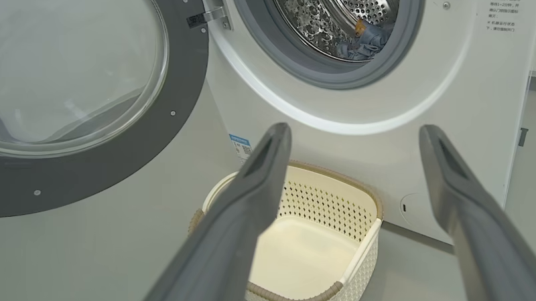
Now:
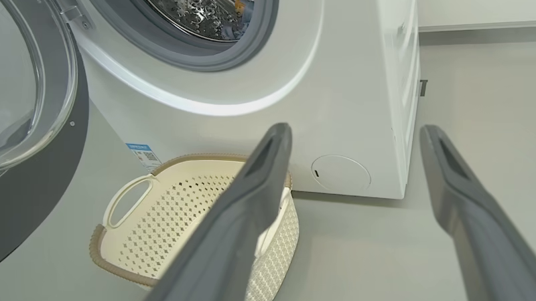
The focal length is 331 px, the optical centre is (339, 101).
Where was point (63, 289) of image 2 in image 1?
[149, 256]
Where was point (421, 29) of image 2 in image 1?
[533, 73]
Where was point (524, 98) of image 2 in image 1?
out of view
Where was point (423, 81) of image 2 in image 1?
[523, 129]
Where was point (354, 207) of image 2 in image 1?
[435, 251]
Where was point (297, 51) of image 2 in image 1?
[421, 86]
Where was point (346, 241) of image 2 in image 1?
[422, 286]
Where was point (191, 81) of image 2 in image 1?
[305, 93]
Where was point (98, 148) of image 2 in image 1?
[195, 129]
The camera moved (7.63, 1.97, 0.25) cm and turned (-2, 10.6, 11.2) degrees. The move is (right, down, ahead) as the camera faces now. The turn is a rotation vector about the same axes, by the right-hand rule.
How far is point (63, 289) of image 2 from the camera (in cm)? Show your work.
Same point in image 1: (149, 256)
Lens distortion: too large to triangulate
Estimated depth ≈ 56.3 cm
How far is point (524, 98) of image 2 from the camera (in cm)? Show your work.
Same point in image 1: out of view, so can't triangulate
Estimated depth ≈ 77.2 cm
